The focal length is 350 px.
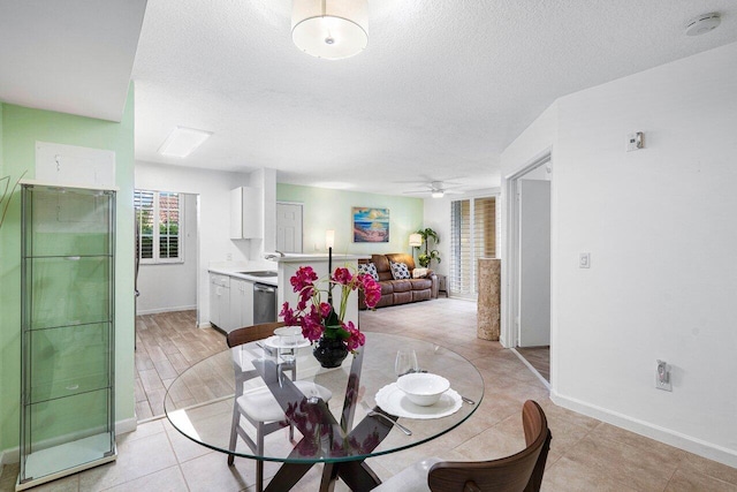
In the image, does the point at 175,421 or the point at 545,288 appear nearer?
the point at 175,421

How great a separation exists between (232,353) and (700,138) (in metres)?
3.12

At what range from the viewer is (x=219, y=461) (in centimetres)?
208

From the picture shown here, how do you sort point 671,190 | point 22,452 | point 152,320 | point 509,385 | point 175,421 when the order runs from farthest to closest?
1. point 152,320
2. point 509,385
3. point 671,190
4. point 22,452
5. point 175,421

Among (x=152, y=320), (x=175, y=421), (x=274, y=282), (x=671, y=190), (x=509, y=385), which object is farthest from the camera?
(x=152, y=320)

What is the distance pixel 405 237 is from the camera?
8.91m

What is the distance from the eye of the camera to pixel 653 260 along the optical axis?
2.36m

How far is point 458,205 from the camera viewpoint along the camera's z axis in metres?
8.38

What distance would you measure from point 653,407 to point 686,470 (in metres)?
0.41

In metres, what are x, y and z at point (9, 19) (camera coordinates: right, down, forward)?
(-1.31, -0.83, 1.29)

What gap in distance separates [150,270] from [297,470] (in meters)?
5.82

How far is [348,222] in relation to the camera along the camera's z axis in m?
7.73

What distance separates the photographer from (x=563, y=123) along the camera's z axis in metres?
2.80

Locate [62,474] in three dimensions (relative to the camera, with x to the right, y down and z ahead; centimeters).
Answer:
(-168, 126, 195)

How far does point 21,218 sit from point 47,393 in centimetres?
104

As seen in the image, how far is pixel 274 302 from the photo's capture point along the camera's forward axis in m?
3.80

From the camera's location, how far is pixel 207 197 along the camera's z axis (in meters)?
5.43

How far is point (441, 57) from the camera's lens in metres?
2.18

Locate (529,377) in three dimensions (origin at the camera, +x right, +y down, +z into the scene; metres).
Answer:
(1.55, 1.27, 3.41)

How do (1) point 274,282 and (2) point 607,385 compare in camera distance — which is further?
(1) point 274,282

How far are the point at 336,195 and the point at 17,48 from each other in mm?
6062

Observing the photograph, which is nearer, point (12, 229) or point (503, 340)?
point (12, 229)

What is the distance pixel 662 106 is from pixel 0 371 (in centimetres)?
441
